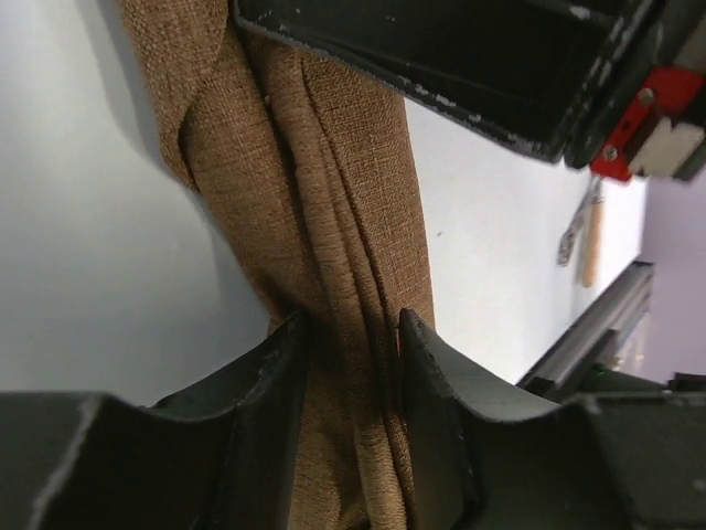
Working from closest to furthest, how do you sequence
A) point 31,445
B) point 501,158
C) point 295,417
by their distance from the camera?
1. point 31,445
2. point 295,417
3. point 501,158

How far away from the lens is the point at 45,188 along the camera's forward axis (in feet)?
0.31

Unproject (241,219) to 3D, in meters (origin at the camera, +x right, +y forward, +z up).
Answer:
(-0.033, 0.123, 0.014)

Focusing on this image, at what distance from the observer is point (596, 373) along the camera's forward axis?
1.375ft

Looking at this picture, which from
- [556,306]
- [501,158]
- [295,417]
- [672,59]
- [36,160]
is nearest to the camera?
[672,59]

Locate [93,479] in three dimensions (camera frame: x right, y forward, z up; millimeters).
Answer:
(-22, 35, -17)

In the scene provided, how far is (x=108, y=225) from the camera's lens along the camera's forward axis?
0.10 metres

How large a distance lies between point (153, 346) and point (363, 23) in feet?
0.32

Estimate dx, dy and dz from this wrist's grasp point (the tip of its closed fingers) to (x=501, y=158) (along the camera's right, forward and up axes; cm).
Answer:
(8.5, 9.8, 8.1)

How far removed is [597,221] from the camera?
376 millimetres

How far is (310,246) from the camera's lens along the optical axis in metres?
0.13

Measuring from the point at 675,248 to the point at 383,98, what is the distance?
66.1 centimetres

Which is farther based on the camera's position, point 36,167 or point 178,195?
point 178,195

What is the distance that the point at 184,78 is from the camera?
104 millimetres

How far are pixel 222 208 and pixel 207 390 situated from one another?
0.06m

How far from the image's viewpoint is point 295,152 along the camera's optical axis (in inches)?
4.77

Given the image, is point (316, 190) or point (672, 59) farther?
point (316, 190)

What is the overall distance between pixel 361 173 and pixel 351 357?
2.23 inches

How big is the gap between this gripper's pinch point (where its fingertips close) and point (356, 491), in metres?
0.07

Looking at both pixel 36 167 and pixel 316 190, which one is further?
pixel 316 190

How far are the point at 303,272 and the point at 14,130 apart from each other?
7.6 centimetres

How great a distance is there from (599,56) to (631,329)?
0.62 meters

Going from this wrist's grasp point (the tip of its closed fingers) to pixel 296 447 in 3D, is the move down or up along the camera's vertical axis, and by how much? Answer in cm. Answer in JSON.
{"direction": "down", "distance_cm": 3.3}

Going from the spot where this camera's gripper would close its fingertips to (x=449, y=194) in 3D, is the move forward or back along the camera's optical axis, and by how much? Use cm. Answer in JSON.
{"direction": "forward", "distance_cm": 6.5}

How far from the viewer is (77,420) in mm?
34

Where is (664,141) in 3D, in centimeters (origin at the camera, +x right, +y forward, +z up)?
(5.3, 7.3, 2.2)

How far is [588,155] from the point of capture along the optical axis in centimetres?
8.1
